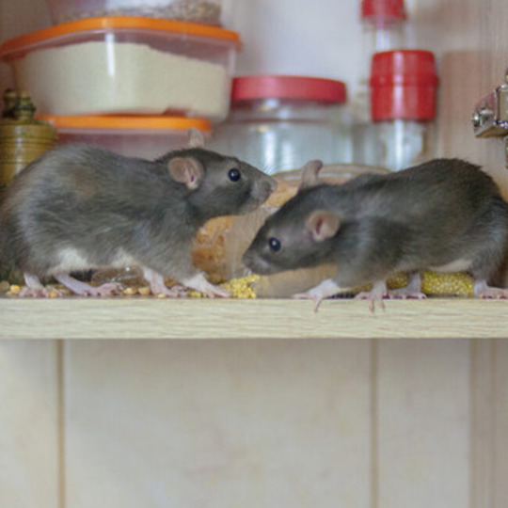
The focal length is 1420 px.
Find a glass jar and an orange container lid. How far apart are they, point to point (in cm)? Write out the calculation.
Glass jar: at (284, 122), depth ≈ 129.8 cm
Orange container lid: at (127, 122), depth ≈ 120.2 cm
Offset across the image ≈ 13.6 cm
Depth offset = 129.8 − 120.2 = 9.6 cm
Distance = √(offset across the image² + depth offset²) = √(13.6² + 9.6²) = 16.6 cm
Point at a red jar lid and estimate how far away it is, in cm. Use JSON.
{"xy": [288, 88], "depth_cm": 127.1}
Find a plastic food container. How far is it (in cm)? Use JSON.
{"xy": [128, 133], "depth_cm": 121.4}
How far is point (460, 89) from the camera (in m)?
1.25
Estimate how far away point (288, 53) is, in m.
1.36
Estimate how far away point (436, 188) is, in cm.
108.0
